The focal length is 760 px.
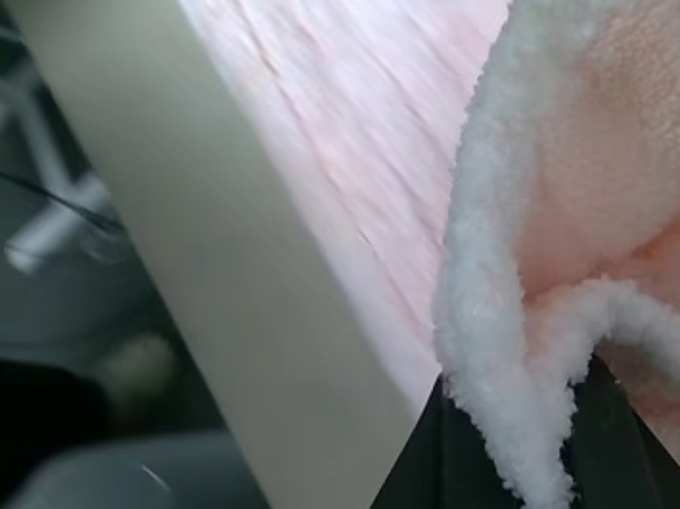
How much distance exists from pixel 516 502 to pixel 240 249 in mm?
159

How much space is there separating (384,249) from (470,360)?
121 millimetres

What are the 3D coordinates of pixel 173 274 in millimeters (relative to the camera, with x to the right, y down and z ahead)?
(-46, 6, 222)

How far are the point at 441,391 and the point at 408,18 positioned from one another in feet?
0.50

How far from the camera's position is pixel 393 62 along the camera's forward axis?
0.658 ft

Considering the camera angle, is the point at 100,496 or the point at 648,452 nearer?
the point at 648,452

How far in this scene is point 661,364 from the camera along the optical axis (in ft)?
0.24

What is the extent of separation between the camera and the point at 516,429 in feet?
0.21

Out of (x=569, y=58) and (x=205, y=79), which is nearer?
(x=569, y=58)

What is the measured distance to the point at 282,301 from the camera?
0.20 metres

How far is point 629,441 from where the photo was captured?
0.206 ft

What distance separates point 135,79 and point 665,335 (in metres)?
0.23

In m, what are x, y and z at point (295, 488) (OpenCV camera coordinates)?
(-0.010, 0.054, 0.173)

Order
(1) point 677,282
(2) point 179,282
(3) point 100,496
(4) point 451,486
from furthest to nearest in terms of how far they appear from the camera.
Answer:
1. (3) point 100,496
2. (2) point 179,282
3. (1) point 677,282
4. (4) point 451,486

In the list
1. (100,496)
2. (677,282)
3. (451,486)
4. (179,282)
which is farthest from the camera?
(100,496)

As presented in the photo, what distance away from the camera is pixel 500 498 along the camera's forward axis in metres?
0.06

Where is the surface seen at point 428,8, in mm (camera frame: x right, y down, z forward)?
(23, -63, 198)

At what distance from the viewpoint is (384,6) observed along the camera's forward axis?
0.21 m

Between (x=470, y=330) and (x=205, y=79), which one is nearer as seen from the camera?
(x=470, y=330)

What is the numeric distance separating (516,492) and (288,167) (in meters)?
0.16

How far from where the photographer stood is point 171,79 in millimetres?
257

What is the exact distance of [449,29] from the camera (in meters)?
0.19

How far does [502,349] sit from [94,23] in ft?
0.87
